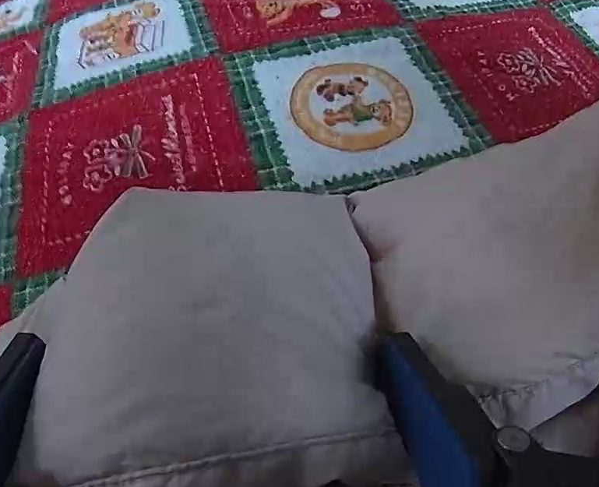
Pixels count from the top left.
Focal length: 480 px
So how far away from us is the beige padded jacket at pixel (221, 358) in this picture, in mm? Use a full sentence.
The range from the camera to the beige padded jacket at pixel (221, 358) is 88 millimetres.
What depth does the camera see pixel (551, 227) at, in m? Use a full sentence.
Looking through the camera, pixel (551, 227) is about 0.116 metres away.
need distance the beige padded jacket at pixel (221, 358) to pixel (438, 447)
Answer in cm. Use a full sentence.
Between the beige padded jacket at pixel (221, 358) and pixel (438, 447), the distance is 4.4 centimetres.
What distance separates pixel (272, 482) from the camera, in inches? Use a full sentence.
Pixel (272, 482) appears at a camera distance of 3.1 inches.
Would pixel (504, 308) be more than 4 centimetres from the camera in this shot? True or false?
true
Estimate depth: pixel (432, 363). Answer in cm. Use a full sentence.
In camera coordinates, pixel (432, 363) has a depth of 10.6 centimetres.
